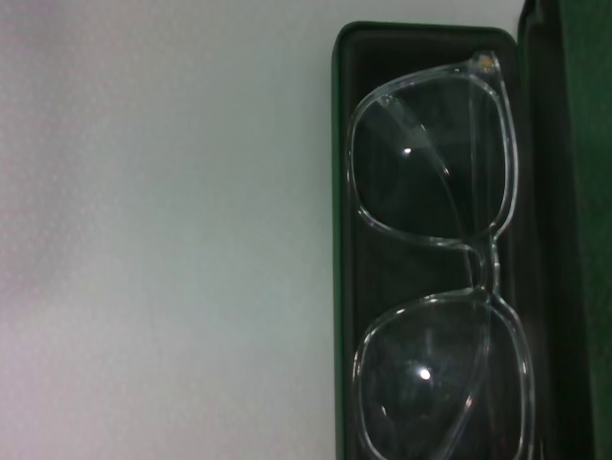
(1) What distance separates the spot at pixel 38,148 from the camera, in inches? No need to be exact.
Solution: 8 in
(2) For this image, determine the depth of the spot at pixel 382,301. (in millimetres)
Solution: 200 mm
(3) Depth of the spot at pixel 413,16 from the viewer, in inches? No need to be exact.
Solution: 9 in
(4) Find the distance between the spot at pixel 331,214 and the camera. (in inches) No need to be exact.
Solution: 8 in
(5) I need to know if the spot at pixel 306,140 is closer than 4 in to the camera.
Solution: no
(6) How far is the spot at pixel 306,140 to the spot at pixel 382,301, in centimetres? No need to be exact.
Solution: 7 cm
